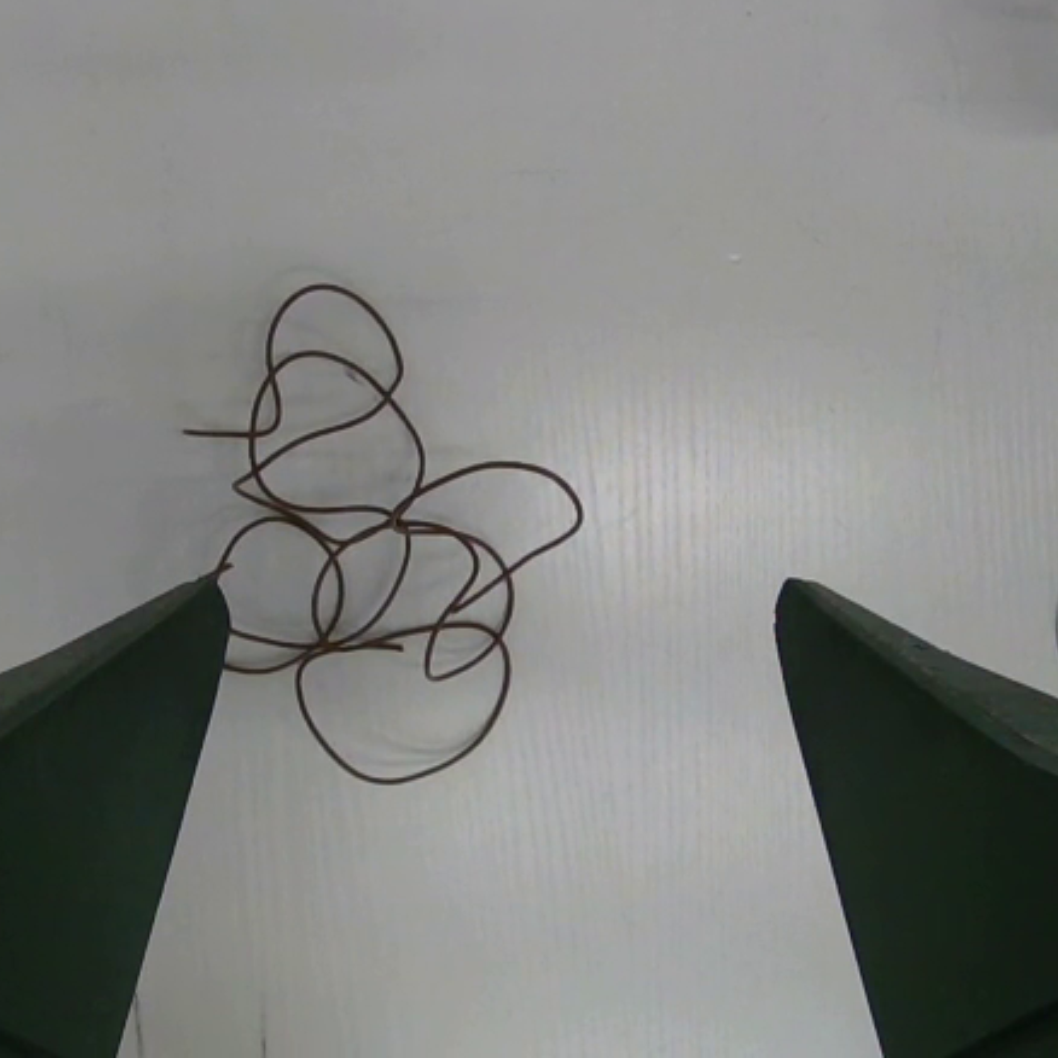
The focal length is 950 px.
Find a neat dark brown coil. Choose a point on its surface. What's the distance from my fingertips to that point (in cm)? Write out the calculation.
Where the fingertips would meet: pixel (497, 602), depth: about 14.9 cm
Neat dark brown coil: pixel (489, 585), depth: about 31.6 cm
Ahead = object depth - fingertip depth = 31.6 - 14.9 = 16.7 cm
Right of the fingertips: about -0.5 cm
Down from the fingertips: about 1.4 cm
Total distance = sqrt(ahead^2 + right^2 + down^2) = sqrt(16.7^2 + (-0.5)^2 + 1.4^2) = 16.8 cm
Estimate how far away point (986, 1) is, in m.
0.323
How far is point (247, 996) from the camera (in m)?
0.318
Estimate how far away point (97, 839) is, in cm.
10.5
